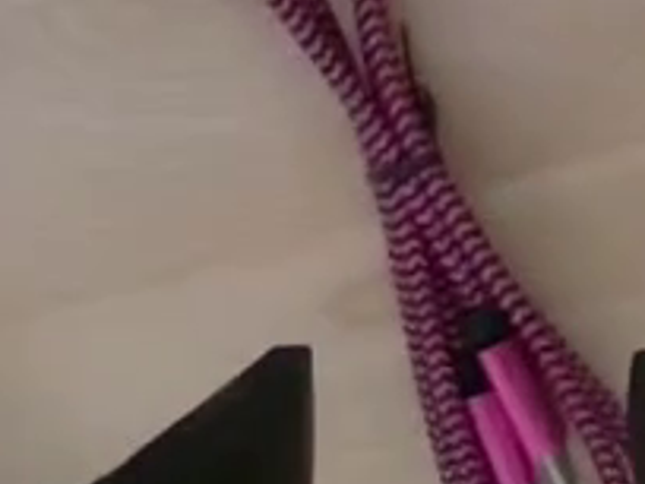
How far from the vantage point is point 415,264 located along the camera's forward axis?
14.7cm

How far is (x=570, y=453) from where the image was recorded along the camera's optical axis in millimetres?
152

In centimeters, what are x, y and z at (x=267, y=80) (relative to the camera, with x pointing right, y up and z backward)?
(-0.8, 2.4, -15.4)

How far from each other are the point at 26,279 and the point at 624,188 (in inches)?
3.74

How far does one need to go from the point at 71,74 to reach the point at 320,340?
57 mm

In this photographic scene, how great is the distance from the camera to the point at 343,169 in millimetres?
155

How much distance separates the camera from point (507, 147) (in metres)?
0.149

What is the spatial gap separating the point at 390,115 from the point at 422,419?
4.8 centimetres

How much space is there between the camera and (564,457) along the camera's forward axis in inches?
5.96

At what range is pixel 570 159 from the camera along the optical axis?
0.148 m

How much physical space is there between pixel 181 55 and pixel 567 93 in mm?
58

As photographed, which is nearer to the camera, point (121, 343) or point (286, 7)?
point (286, 7)

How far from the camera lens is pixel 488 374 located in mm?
146

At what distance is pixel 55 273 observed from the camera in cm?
16.7

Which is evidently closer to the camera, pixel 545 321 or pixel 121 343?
pixel 545 321

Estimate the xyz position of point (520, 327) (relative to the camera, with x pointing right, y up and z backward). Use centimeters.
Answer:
(2.8, -1.2, -14.5)

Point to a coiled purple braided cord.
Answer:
(387, 109)
